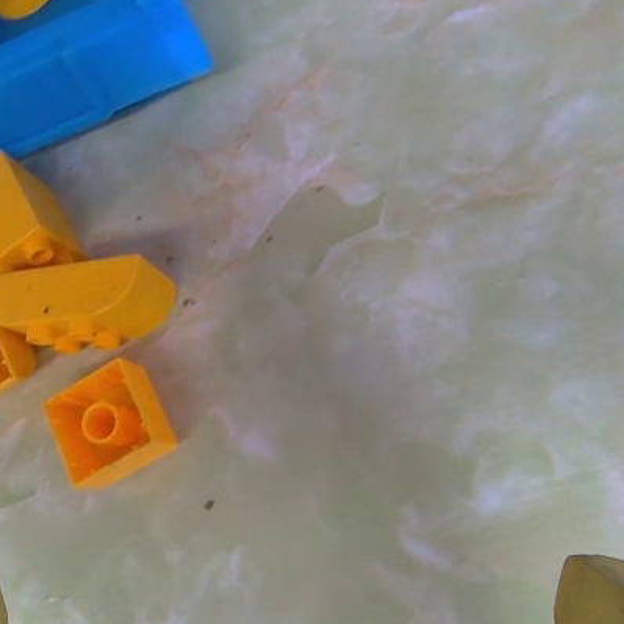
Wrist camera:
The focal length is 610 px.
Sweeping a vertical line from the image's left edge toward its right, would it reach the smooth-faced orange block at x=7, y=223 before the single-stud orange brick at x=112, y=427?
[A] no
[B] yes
[B] yes
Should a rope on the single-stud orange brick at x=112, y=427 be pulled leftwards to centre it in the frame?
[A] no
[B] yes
[A] no
